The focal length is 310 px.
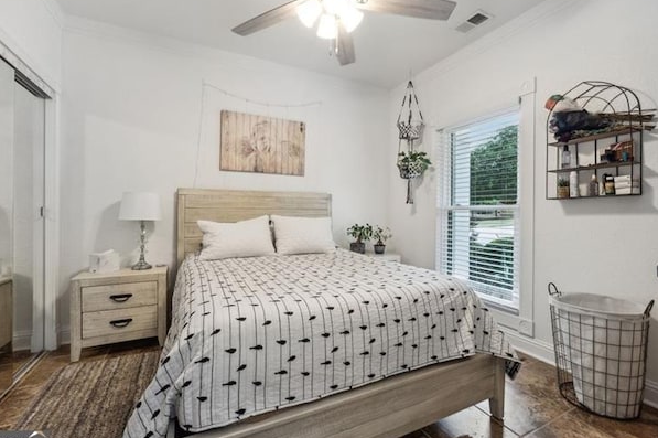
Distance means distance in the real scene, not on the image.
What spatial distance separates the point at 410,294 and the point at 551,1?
2.49 m

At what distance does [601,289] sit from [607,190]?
668 mm

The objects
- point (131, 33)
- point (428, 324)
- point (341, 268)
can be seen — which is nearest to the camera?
point (428, 324)

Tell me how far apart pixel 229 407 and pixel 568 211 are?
251 centimetres

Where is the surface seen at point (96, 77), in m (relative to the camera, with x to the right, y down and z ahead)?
(-2.04, -1.24, 2.79)

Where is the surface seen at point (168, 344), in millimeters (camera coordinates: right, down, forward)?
(-692, 541, 1369)

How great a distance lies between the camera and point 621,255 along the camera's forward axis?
78.5 inches

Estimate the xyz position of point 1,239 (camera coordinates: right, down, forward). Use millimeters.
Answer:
(-1996, 128, 1956)

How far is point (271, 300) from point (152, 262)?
210cm

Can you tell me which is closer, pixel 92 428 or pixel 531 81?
pixel 92 428

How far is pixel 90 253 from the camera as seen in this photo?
2.78 metres

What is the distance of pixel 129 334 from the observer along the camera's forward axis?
2.48m

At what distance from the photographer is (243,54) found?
10.7 feet

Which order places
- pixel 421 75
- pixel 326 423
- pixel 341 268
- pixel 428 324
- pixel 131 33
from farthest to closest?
pixel 421 75, pixel 131 33, pixel 341 268, pixel 428 324, pixel 326 423

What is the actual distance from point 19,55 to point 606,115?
3735 millimetres

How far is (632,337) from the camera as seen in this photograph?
1.67 meters

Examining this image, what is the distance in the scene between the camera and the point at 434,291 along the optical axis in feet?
5.36

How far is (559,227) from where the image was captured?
91.8 inches

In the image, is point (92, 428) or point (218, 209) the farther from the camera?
point (218, 209)

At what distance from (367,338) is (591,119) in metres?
2.03

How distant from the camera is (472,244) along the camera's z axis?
122 inches

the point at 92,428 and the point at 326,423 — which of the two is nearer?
the point at 326,423

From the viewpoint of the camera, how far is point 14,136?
2150 mm
